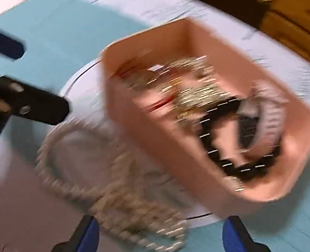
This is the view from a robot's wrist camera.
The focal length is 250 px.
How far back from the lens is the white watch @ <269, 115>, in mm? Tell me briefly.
The camera sees the white watch @ <269, 115> at a depth of 167mm.
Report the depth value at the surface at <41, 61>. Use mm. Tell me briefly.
The surface at <41, 61> is at a depth of 250mm.
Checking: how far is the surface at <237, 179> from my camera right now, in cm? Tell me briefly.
The estimated depth of the surface at <237, 179> from the camera is 18.4cm.
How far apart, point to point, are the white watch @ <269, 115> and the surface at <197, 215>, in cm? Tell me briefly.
Straight-line distance, the white watch @ <269, 115> to the surface at <197, 215>: 9.0cm.
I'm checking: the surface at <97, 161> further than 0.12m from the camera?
yes
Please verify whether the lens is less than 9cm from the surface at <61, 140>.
no
